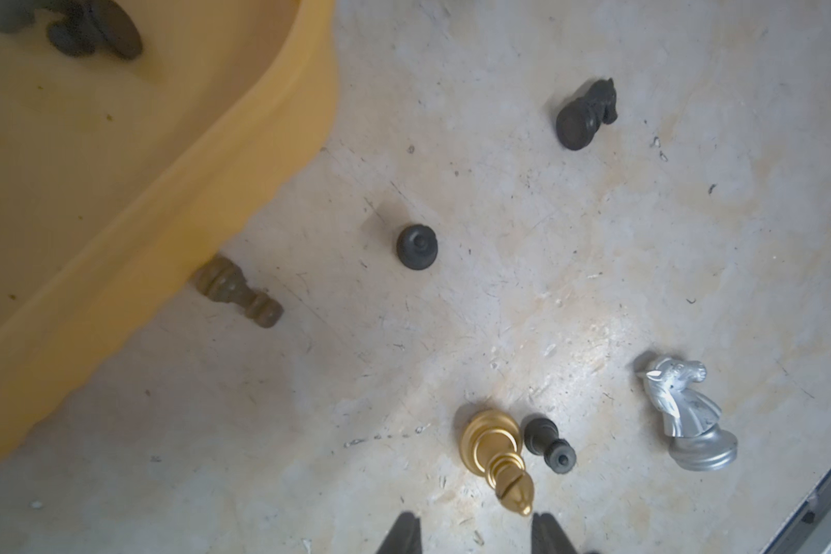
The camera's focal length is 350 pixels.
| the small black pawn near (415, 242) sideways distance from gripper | 0.019 m left |
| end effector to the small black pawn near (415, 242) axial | 0.076 m |
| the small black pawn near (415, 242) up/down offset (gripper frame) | 0.052 m up |
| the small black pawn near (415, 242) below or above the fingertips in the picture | above |
